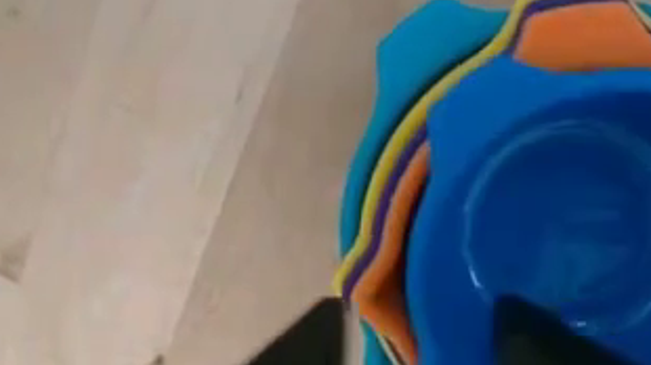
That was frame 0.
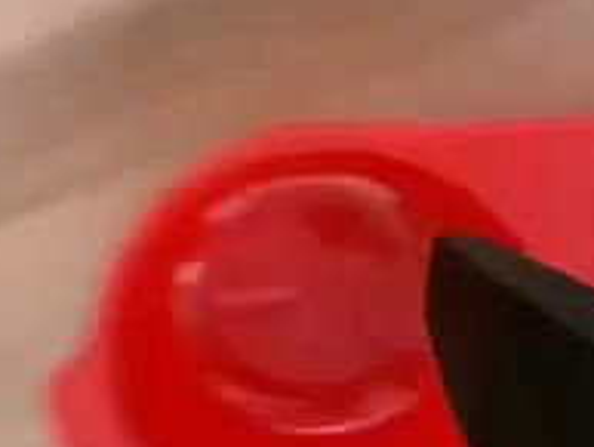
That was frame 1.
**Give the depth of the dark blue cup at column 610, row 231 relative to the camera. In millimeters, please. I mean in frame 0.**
121

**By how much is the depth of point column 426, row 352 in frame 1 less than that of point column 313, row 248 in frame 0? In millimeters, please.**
24

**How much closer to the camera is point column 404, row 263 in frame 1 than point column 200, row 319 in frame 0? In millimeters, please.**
37

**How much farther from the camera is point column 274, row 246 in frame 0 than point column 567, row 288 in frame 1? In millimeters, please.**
86

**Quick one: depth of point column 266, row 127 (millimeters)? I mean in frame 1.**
159

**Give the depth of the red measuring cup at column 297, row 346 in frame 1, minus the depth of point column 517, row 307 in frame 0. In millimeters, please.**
60

